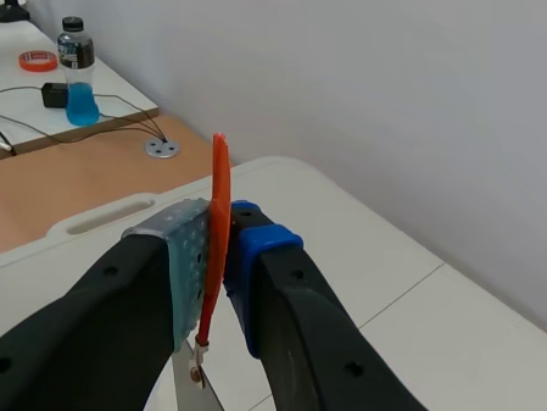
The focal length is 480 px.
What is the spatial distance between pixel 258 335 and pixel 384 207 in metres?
0.710

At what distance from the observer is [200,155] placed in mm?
1045

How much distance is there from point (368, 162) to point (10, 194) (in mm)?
641

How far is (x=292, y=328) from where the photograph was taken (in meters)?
0.077

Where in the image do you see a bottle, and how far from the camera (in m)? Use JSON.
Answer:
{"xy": [77, 70], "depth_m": 0.970}

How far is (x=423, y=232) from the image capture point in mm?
749

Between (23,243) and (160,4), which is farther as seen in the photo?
(160,4)

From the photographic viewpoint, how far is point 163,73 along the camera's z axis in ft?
3.654

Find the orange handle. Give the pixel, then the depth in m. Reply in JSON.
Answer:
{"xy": [218, 229], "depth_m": 0.116}

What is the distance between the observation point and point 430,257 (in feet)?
1.844

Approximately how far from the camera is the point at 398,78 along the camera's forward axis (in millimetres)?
679

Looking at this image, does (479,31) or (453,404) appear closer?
(453,404)

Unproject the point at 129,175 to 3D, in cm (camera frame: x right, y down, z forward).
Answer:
(-28.9, -6.1, 95.3)

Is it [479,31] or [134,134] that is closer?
[479,31]

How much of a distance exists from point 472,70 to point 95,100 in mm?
861

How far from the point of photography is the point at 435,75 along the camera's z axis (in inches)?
25.08

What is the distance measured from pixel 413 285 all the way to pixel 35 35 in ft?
4.333

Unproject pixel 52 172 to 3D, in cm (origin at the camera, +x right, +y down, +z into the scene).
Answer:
(-43.2, -6.4, 92.2)

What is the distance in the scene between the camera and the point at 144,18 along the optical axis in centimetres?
108.7
